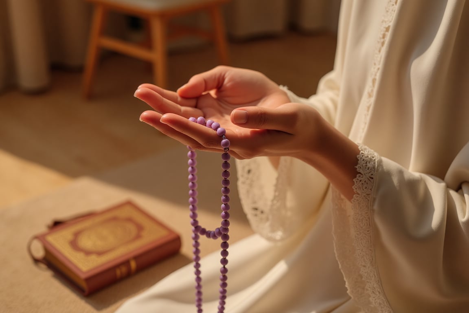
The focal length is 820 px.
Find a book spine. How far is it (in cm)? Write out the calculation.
Position in the image: (131, 265)
Edge pixels: (83, 293), (180, 242)
Span in the image = sqrt((180 - 83)**2 + (293 - 242)**2) = 110 px
Actual span ~ 14.6 cm
Distance from the camera = focal length * actual span / span in the image = 820 * 14.6 / 110 = 108.8 cm
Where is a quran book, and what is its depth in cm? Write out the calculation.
Position in the image: (106, 247)
Edge pixels: (36, 259), (176, 234)
Span in the image = sqrt((176 - 36)**2 + (259 - 234)**2) = 142 px
Actual span ~ 19.3 cm
Distance from the camera = focal length * actual span / span in the image = 820 * 19.3 / 142 = 111.5 cm
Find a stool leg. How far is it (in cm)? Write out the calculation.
Position in the image: (93, 48)
Edge pixels: (85, 98), (99, 4)
Span in the image = sqrt((99 - 85)**2 + (98 - 4)**2) = 95 px
Actual span ~ 19.0 cm
Distance from the camera = focal length * actual span / span in the image = 820 * 19.0 / 95 = 164.0 cm
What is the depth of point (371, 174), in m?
0.851
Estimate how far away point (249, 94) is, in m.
0.911
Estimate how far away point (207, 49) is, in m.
2.050
